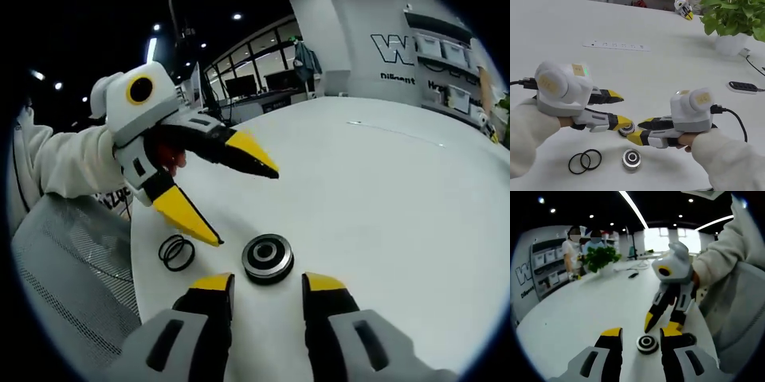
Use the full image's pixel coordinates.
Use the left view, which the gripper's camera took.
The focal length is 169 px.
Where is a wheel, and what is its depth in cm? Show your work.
Position in the image: (268, 258)
Edge pixels: (243, 268), (292, 250)
Size in pixels = √((292 − 243)² + (268 − 250)²) = 52 px
Real size ≈ 4.1 cm
Depth = focal length × real size ÷ size in pixels = 169 × 4.1 ÷ 52 = 13.3 cm
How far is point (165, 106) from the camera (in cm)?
12.4
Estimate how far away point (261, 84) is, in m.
3.560
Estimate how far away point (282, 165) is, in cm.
27.7
